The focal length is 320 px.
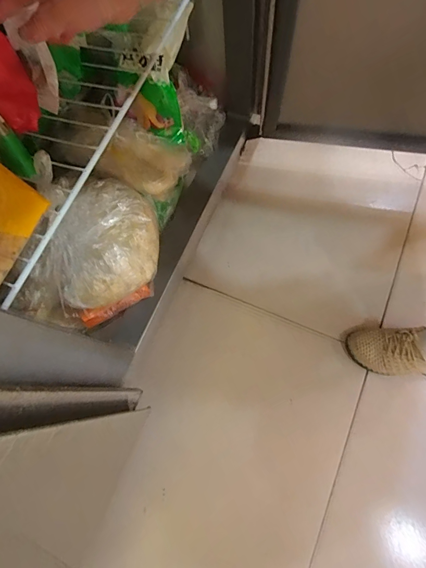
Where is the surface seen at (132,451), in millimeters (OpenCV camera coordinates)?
(-173, 356, 692)

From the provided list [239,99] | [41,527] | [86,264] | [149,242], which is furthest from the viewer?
[239,99]

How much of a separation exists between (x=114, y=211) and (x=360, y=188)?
61.6 centimetres

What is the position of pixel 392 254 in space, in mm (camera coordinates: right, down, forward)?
(433, -72, 781)

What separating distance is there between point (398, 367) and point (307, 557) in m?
0.386

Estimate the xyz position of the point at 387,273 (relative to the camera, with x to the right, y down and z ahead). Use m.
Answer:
(0.411, -0.025, 0.765)

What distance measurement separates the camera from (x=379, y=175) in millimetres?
812

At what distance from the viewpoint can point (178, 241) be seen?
24.52 inches

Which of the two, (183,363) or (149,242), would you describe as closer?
(149,242)

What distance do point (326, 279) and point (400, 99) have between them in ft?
1.266

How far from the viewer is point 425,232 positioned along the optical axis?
79.0cm

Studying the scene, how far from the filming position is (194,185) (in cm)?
65.2

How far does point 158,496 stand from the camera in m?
0.649

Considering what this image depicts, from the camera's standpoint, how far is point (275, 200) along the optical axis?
2.703 ft

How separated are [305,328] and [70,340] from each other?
0.516 metres

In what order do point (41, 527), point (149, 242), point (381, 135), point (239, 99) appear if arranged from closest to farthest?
point (149, 242)
point (41, 527)
point (381, 135)
point (239, 99)

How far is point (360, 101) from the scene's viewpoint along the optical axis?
64.1 cm

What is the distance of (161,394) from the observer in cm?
76.1

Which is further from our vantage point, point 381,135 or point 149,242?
point 381,135

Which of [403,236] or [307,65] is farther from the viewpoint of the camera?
[403,236]

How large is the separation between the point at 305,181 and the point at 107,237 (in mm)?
555

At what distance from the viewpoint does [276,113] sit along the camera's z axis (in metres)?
0.647

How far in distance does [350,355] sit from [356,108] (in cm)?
50.3
